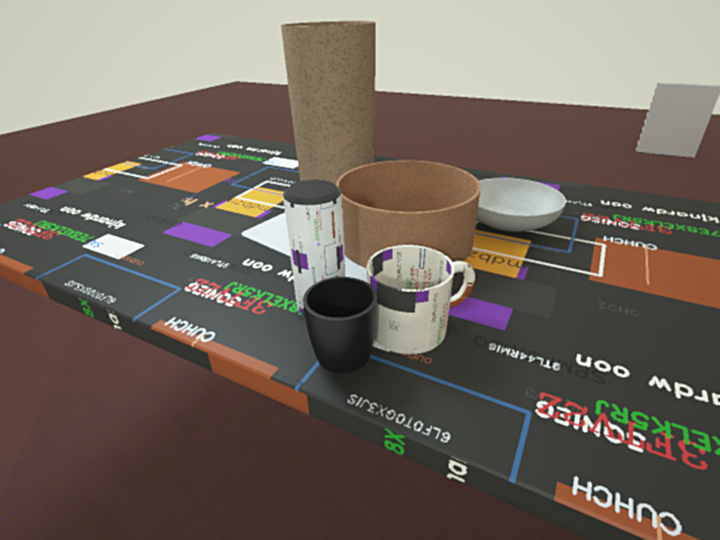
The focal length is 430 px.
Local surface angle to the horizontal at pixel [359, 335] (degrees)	87
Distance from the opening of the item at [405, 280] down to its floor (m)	0.06
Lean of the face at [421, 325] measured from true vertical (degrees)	2
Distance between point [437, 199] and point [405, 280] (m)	0.23
